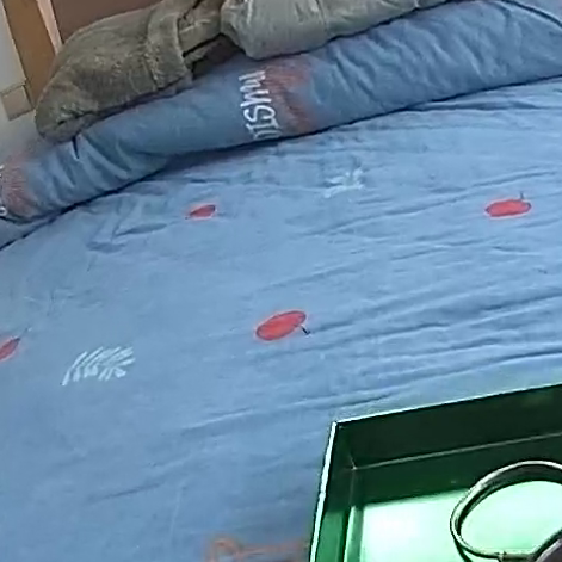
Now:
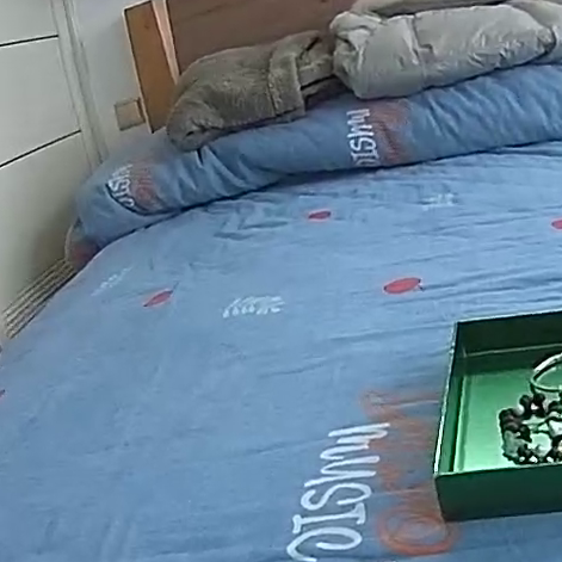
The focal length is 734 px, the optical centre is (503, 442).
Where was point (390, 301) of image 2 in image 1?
[263, 354]
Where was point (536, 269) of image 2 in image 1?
[464, 289]
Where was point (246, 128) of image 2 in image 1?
[123, 108]
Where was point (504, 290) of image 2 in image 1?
[418, 330]
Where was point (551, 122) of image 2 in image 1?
[484, 68]
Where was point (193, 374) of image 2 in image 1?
[14, 487]
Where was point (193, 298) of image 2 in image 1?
[38, 352]
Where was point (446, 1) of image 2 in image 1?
out of view
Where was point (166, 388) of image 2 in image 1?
out of view
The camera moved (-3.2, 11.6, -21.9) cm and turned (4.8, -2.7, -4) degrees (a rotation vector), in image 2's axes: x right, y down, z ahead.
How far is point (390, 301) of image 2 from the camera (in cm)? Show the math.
In image 1: (263, 354)
Lens distortion: too large to triangulate
Depth by eye ≈ 76.1 cm
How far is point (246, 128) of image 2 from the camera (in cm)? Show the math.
In image 1: (123, 108)
Lens distortion: too large to triangulate
Depth by eye ≈ 132.0 cm
